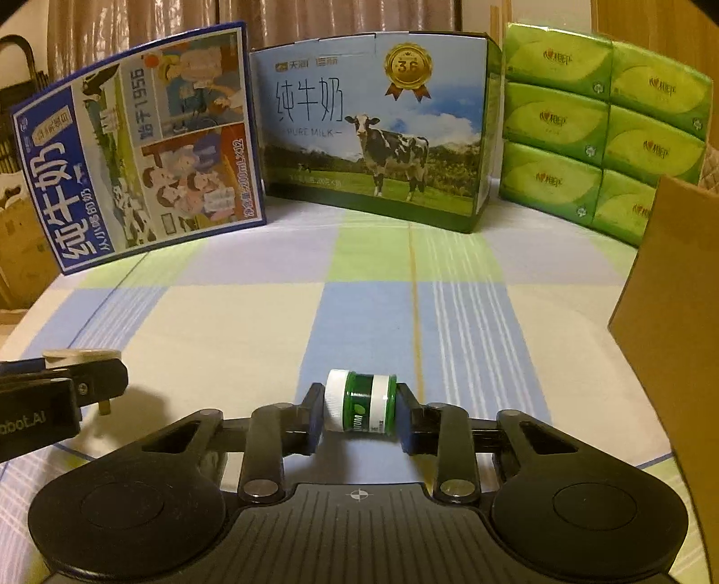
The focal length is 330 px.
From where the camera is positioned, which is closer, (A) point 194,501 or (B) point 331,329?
(A) point 194,501

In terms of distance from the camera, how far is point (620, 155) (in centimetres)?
26.8

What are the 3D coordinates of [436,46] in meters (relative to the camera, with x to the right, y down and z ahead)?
(0.069, -0.233, 0.223)

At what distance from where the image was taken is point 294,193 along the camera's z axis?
40.4cm

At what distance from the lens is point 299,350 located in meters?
0.215

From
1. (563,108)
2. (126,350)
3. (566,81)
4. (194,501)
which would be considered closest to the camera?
(194,501)

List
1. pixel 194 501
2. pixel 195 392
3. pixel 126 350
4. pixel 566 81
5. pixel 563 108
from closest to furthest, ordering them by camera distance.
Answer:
pixel 194 501
pixel 195 392
pixel 126 350
pixel 566 81
pixel 563 108

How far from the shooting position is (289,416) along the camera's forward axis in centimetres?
10.3

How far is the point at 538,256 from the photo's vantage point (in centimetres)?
29.5

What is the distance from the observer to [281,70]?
0.302m

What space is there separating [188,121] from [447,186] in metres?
0.265

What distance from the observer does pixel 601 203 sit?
316 millimetres

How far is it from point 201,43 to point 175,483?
0.342 meters

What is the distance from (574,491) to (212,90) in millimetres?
364

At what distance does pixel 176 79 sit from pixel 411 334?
12.33 inches

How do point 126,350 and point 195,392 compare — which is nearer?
point 195,392

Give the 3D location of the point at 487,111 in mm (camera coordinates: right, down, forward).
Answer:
(117, -180, 248)

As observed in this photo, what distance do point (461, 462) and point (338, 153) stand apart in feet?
1.132

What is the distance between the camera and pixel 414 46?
0.231 meters

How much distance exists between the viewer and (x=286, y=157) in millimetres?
376

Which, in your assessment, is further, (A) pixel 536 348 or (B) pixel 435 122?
(B) pixel 435 122

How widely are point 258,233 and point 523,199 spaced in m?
0.331

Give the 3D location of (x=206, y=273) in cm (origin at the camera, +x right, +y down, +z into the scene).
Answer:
(-14.0, -3.5, 28.9)
